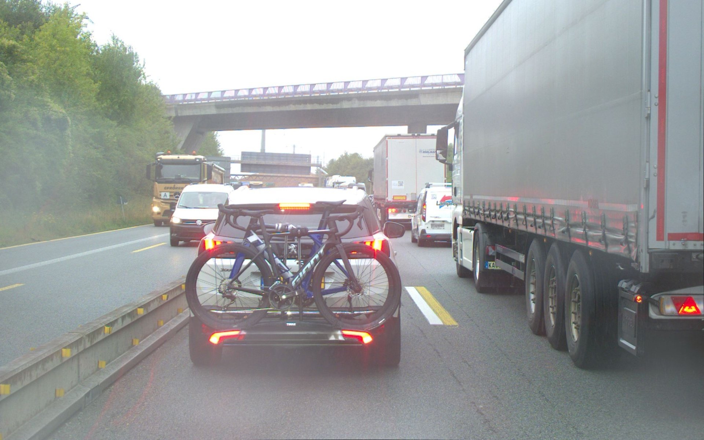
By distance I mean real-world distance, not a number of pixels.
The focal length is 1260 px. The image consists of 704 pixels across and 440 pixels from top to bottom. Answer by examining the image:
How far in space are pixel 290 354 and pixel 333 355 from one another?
1.07 ft

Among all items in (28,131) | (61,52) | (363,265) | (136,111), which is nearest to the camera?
(363,265)

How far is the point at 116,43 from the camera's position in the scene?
3129 inches

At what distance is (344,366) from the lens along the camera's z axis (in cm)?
944

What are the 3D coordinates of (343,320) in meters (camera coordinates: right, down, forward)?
(-0.05, 0.79, 9.58)

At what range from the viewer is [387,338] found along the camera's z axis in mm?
9663

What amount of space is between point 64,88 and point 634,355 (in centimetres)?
6023

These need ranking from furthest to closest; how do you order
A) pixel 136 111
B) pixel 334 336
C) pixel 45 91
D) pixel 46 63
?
pixel 136 111, pixel 46 63, pixel 45 91, pixel 334 336

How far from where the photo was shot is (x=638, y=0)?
25.9 ft

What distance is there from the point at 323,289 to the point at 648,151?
278 centimetres

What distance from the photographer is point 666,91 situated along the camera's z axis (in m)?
7.89

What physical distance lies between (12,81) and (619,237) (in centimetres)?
4430

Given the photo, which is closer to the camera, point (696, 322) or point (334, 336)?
point (696, 322)

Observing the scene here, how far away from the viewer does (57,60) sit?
6552 centimetres

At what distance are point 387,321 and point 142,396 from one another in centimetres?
195

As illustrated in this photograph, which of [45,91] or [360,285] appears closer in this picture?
[360,285]

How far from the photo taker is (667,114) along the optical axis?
25.7 ft

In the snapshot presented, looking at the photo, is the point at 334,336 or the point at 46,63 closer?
the point at 334,336

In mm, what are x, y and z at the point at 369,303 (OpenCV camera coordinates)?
(154, 670, 9640)

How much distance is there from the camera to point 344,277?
997 cm

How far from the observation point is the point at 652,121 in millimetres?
7976

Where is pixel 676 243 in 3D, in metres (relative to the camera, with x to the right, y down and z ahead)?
(2.04, 0.17, 7.85)

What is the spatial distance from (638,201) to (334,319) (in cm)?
263
